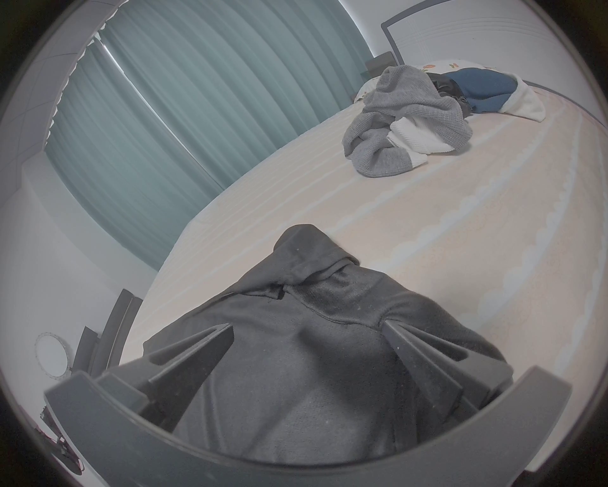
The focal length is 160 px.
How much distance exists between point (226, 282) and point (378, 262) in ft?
0.746

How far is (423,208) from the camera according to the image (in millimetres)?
146

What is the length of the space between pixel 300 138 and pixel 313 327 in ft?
3.161

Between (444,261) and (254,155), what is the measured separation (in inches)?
56.26

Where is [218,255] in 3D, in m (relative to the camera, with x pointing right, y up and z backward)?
(-0.193, -0.025, -0.347)

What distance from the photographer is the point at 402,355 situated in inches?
2.59

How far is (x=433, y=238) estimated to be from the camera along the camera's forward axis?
122mm

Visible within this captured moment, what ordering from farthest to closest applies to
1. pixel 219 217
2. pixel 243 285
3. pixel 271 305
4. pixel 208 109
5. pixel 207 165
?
pixel 207 165, pixel 208 109, pixel 219 217, pixel 243 285, pixel 271 305

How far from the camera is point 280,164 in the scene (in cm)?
60.8

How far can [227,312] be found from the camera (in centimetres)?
19.6

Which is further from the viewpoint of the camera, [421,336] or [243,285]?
[243,285]

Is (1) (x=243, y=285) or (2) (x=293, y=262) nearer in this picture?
(2) (x=293, y=262)

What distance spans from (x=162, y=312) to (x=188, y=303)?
18.6cm

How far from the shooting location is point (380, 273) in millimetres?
121

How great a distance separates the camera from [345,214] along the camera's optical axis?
20.3 centimetres

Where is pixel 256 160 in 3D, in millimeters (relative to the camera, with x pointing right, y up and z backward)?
(-393, 693, -1243)

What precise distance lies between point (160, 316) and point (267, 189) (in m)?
0.483

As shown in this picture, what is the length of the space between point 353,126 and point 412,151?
0.126m

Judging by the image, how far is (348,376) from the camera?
90 mm

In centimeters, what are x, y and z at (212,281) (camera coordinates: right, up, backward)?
(-17.3, -7.0, -28.3)

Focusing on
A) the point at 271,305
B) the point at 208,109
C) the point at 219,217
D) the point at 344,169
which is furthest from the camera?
the point at 208,109

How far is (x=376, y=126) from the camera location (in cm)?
25.0

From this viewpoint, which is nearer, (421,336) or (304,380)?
(421,336)
